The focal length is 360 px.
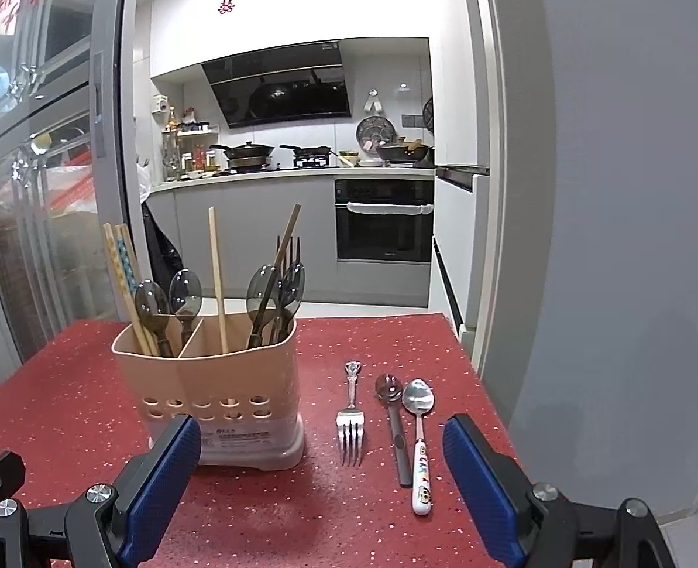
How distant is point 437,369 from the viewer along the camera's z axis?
1.506 feet

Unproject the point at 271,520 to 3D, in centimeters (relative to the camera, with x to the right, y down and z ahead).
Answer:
(-6.1, 19.0, 24.1)

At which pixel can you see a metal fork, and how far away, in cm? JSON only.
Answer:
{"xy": [351, 423], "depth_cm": 33.7}

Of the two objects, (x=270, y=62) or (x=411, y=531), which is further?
(x=270, y=62)

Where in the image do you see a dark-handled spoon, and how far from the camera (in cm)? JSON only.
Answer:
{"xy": [393, 423], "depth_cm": 35.3}

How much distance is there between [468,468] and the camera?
3.63 inches

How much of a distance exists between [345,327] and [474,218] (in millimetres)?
284

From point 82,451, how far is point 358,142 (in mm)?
2338

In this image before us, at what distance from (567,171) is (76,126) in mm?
860

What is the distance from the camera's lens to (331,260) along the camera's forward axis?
2.064 meters

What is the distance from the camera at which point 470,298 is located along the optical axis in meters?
0.617

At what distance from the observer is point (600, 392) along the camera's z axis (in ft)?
1.499

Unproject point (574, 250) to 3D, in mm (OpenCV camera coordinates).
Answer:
(299, -51, 407)

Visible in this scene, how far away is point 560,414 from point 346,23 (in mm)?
2127

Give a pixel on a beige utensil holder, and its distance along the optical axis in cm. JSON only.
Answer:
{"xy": [219, 393], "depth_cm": 26.1}

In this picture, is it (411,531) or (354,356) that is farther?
(354,356)

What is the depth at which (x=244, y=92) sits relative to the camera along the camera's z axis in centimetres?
221.9

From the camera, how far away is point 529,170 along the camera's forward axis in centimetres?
38.9

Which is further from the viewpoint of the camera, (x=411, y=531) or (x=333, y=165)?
(x=333, y=165)

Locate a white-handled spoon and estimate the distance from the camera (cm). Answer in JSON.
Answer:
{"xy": [419, 440], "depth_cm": 32.1}

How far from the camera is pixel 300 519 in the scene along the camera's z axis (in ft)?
0.801
